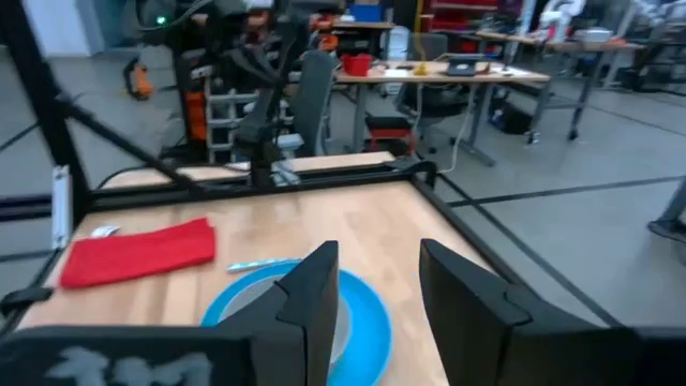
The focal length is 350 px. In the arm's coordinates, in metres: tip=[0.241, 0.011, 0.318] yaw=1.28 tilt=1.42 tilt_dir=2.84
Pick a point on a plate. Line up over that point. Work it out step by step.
Plate: pixel (362, 362)
Going straight down, the gripper lands: below the image
Error right in the image ≈ 0.022 m
Error up in the image ≈ 0.186 m
Image right, in the arm's axes = (cos(yaw), sin(yaw)) = (cos(1.28), sin(1.28)) = (0.287, 0.958)
Image up, in the arm's axes = (-sin(yaw), cos(yaw)) = (-0.958, 0.287)
Move = error right * image right + error up * image up = 0.022 * (0.287, 0.958) + 0.186 * (-0.958, 0.287) = (-0.172, 0.074) m
New position = tip + move = (0.241, 0.011) + (-0.172, 0.074) = (0.069, 0.085) m
Length of the move = sqrt((-0.172)^2 + 0.074^2) = 0.187 m
Lined up before the move (within 0.02 m)? 0.187 >= 0.02, so no
